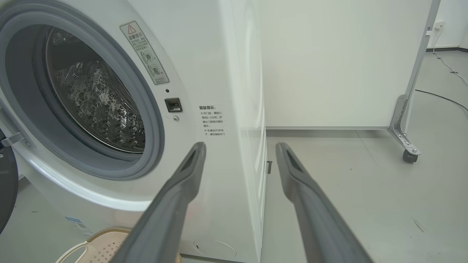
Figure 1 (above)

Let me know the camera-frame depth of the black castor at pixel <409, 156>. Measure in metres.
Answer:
0.686 m.
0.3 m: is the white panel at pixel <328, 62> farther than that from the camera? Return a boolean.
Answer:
True
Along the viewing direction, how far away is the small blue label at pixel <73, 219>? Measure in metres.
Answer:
0.528 m.
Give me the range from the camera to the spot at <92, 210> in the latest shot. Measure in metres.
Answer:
0.463 m.
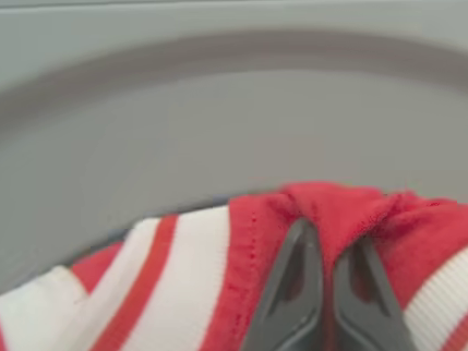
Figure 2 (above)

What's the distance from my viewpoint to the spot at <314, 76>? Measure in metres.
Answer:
0.176 m.
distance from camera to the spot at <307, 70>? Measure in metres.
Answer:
0.176 m.
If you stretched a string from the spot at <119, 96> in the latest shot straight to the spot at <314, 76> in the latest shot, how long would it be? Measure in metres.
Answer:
0.063 m.
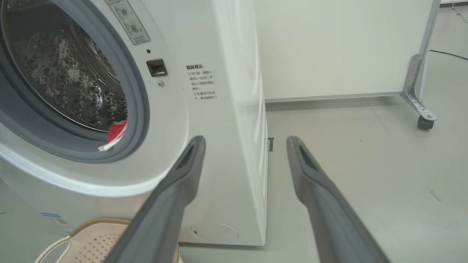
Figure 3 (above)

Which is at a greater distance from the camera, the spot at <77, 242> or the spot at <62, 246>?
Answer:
The spot at <62, 246>.
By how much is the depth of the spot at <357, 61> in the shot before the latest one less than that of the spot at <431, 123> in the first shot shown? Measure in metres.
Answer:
0.711 m.
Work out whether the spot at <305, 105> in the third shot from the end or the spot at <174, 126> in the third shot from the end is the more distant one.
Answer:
The spot at <305, 105> in the third shot from the end.
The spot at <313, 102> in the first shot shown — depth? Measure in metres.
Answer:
0.821 m.
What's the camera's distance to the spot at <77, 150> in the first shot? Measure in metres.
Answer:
0.415 m.
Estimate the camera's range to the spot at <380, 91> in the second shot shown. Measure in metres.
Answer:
0.176 m.
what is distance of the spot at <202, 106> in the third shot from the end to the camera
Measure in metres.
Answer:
0.233 m.
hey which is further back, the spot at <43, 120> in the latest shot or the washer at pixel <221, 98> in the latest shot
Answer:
The spot at <43, 120> in the latest shot.
